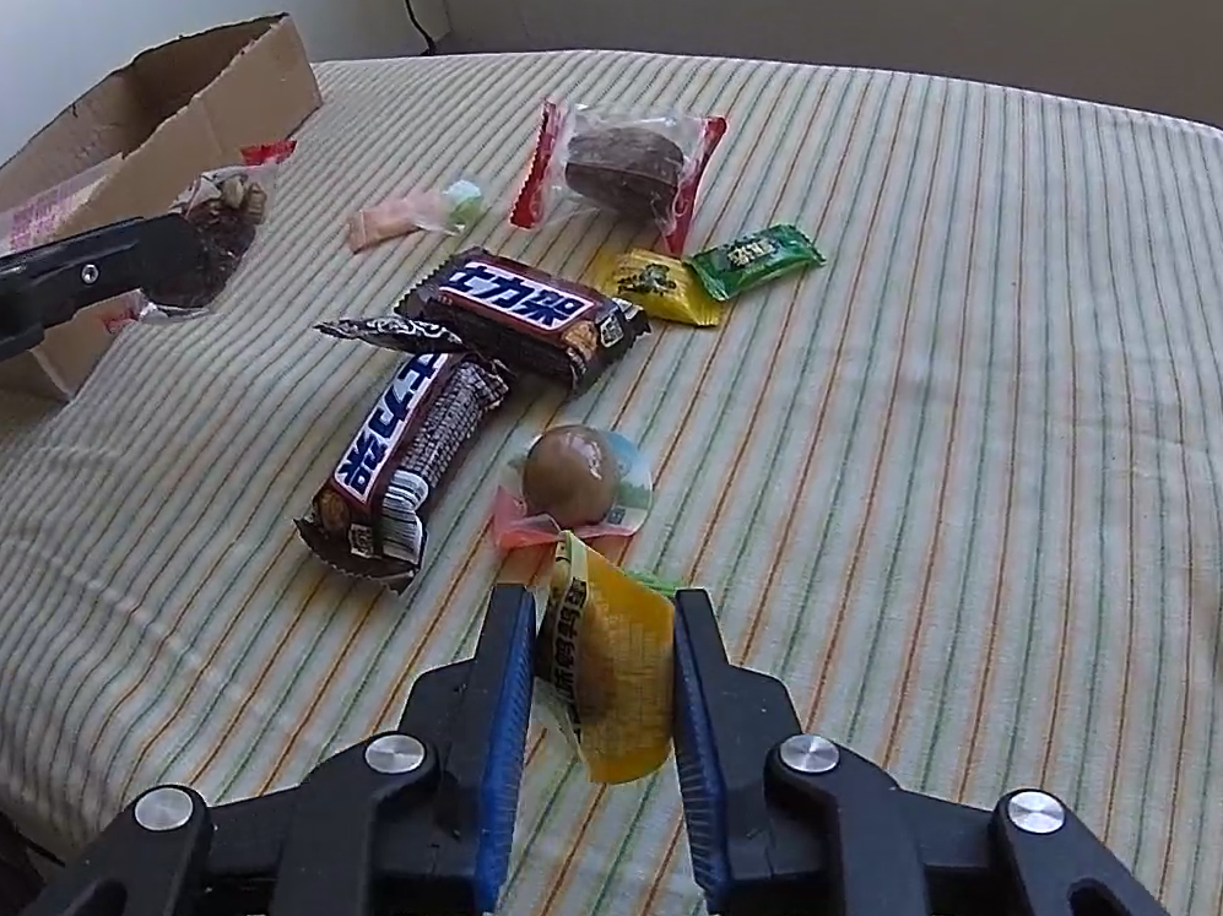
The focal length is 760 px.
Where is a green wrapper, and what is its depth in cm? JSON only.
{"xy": [772, 250], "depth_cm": 24.7}
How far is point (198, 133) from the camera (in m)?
0.317
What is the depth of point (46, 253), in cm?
15.3
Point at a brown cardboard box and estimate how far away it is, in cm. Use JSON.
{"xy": [227, 95], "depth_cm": 33.0}
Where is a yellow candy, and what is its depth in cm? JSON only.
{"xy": [643, 277], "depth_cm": 24.3}
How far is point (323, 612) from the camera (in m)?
0.191
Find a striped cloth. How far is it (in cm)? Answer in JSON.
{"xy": [1120, 482], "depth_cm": 17.2}
